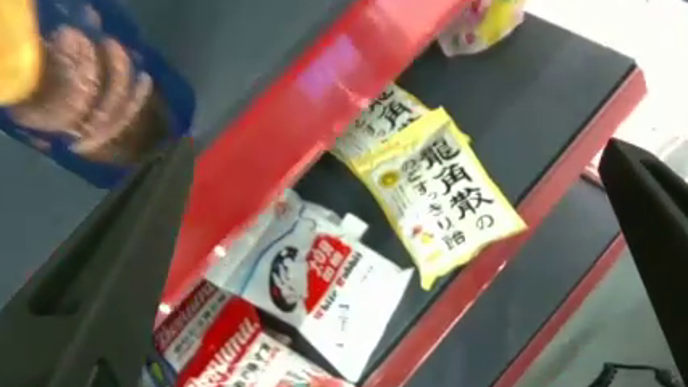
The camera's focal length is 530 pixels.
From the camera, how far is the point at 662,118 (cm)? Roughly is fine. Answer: 112 cm
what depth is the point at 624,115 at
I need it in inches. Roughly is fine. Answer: 25 in
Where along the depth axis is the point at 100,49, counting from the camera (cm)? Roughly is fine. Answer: 18 cm
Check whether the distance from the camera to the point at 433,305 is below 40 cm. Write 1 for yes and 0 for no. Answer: 0
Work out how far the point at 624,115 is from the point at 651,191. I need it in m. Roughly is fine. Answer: 0.61 m
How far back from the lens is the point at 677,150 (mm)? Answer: 1082 mm
